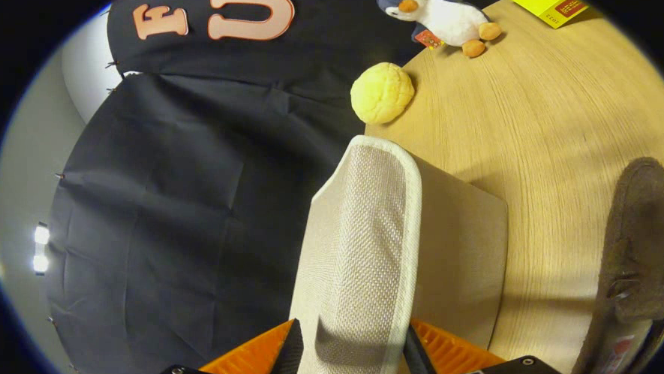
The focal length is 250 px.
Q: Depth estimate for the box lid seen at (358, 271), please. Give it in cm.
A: Approximately 11.6 cm
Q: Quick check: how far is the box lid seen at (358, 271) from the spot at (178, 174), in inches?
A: Approximately 35.9 in
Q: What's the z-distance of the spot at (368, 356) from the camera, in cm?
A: Approximately 9.6 cm
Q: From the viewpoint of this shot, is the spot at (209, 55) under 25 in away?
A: Nope
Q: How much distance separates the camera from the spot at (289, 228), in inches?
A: Approximately 33.6 in
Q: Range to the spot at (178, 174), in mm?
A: Approximately 802 mm
